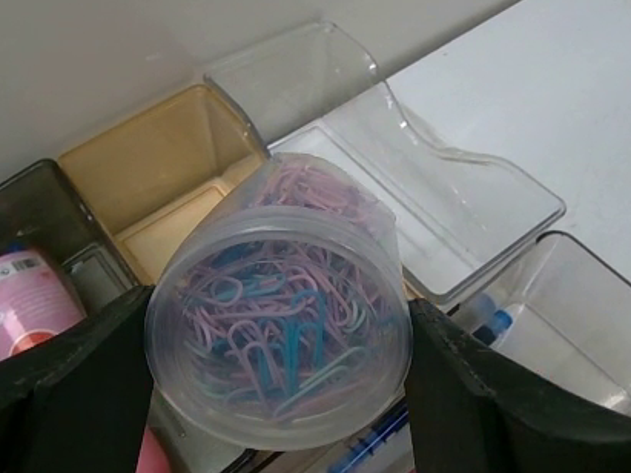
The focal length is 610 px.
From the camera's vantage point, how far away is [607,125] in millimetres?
362

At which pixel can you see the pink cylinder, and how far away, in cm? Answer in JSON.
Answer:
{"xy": [14, 303], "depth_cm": 24.6}

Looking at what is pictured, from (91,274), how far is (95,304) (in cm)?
1.7

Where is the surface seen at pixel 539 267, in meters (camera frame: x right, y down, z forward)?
(0.098, 0.014, 0.265)

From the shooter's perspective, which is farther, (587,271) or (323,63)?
(323,63)

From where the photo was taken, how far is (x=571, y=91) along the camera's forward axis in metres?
0.378

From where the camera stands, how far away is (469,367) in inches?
3.83

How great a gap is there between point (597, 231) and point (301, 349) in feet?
0.805

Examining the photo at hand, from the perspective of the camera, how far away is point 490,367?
0.322 feet

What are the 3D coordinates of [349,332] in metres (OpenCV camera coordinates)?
(0.007, 0.021, 0.130)

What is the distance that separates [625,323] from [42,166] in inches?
9.96

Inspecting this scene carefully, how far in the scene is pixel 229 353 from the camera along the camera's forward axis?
0.130 meters

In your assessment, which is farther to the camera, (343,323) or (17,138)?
(17,138)

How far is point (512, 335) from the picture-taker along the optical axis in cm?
28.5

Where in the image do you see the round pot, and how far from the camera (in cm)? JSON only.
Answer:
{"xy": [277, 306], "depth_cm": 12.8}

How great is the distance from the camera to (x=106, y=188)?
0.952 feet

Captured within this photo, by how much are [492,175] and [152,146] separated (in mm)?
162

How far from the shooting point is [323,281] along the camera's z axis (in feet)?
0.418

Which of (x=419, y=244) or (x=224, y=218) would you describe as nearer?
(x=224, y=218)
